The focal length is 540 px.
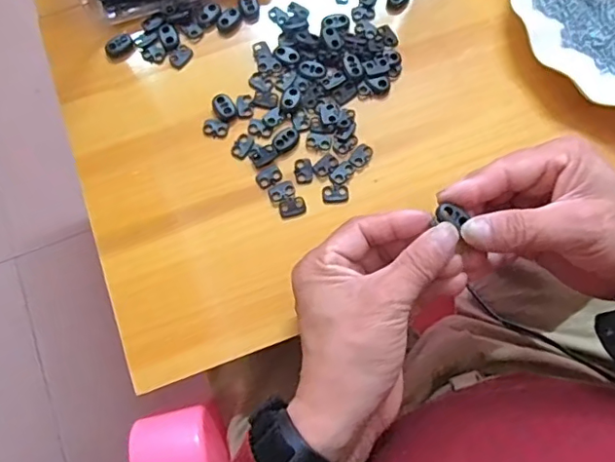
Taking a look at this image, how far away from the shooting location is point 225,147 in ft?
1.282

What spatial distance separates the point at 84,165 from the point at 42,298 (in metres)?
0.572

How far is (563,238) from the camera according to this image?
29.5cm

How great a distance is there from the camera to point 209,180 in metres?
0.386

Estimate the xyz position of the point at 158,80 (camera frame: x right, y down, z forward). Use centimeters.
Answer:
(-11.3, -11.4, 40.3)

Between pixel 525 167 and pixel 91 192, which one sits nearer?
pixel 525 167

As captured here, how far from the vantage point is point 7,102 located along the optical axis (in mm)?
963

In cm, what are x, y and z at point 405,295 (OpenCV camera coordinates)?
(5.2, 3.4, 29.4)

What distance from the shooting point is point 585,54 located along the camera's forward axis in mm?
399

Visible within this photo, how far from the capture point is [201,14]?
1.347ft

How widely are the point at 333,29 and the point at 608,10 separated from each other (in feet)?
0.688

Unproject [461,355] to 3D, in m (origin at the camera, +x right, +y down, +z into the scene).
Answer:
(0.113, 0.090, 0.407)

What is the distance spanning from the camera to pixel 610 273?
307 mm

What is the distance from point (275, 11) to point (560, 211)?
254 millimetres

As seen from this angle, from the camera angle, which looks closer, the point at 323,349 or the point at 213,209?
the point at 323,349

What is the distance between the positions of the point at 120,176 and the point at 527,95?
30.4 centimetres

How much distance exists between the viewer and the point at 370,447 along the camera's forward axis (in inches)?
11.65

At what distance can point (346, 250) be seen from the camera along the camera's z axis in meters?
0.319

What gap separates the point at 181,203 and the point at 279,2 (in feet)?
0.579

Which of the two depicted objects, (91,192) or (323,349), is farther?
(91,192)

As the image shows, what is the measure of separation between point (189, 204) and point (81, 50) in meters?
0.149
